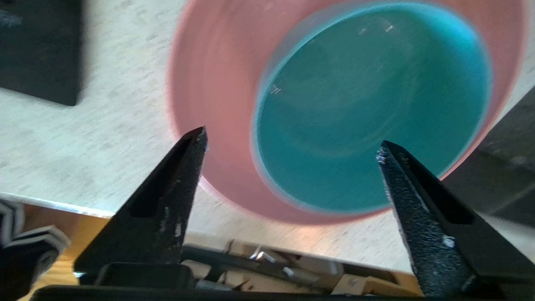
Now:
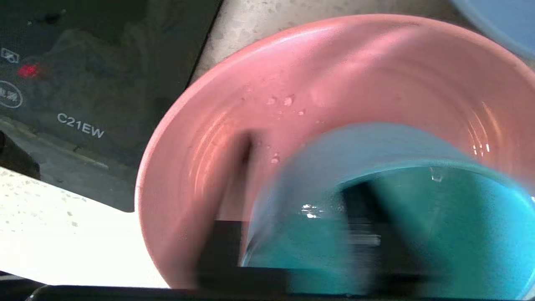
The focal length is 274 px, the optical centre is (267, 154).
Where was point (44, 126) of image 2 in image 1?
out of view
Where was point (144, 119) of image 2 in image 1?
[48, 22]
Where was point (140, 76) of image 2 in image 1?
out of view
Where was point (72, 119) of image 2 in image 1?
out of view
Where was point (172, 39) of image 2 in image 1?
out of view
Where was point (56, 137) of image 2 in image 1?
out of view
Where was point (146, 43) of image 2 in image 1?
out of view
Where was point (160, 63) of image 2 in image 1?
out of view
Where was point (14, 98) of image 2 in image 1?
out of view
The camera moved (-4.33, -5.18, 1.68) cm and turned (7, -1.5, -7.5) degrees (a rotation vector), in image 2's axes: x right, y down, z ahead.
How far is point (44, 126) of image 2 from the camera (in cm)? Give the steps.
In image 1: out of view, so can't triangulate
Depth by eye: about 15.0 cm
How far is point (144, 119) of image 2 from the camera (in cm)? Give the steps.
In image 1: (48, 22)
Lens distortion: small
With the camera's turn undone = (48, 22) rotated by (-7, 1.5, 7.5) degrees = (86, 39)
Parallax in y = 39 - 119 = -80 px
Pixels from centre = 39 - 154 = -115 px
Depth = (focal length * move down - pixels from centre * move ahead) / parallax = (274 * (-5.18) - (-115) * 1.68) / (-80) = (-1419.32 - (-193.2)) / (-80) = -1226.12 / (-80) = 15.3 cm
